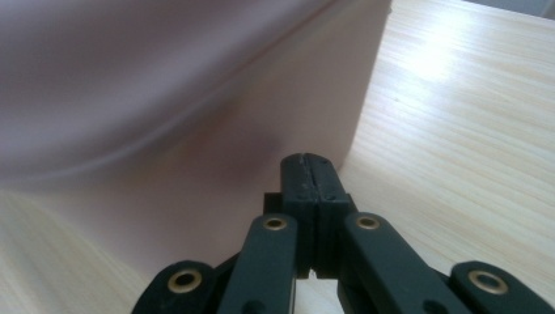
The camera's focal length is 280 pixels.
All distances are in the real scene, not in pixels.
Tell me the distance between pixel 287,236 and pixel 462,32. Reply in plain English.
Answer:
The segment joining pixel 287,236 and pixel 462,32 has a length of 13.9 in.
Guess how far pixel 373,226 is from the lens. Reply in plain English.
Answer:
Pixel 373,226 lies at roughly 2.8 in from the camera.
Which of pixel 412,181 or pixel 293,194 is the shorter distance from the camera? Reply in plain English.
Answer:
Between pixel 412,181 and pixel 293,194, the one closer to the camera is pixel 293,194.
Give the depth of pixel 457,109 relative to the camera. Reply in plain English.
Answer:
Pixel 457,109 lies at roughly 9.3 in from the camera.
How far away does pixel 287,236 sit from the point where this was shot? Reply in plain English.
Answer:
From the lens, pixel 287,236 is about 2.6 in away.
When you look at this picture and think about how far things are from the camera, which would you say is nearer, pixel 453,194 or pixel 462,32? Reply in plain English.
Answer:
Looking at pixel 453,194 and pixel 462,32, the camera sits closer to pixel 453,194.
